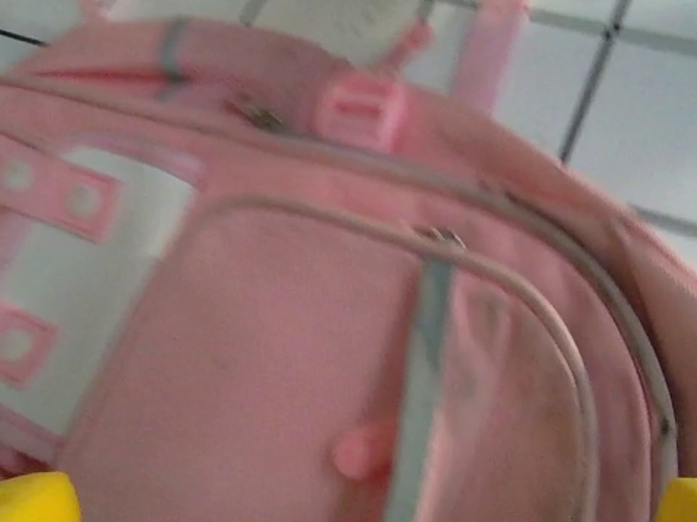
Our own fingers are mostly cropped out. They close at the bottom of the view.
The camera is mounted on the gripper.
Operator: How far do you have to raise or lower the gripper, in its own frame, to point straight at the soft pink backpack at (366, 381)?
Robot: Shift 24 millimetres down.
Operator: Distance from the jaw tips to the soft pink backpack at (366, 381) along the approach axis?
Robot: Around 69 millimetres forward.
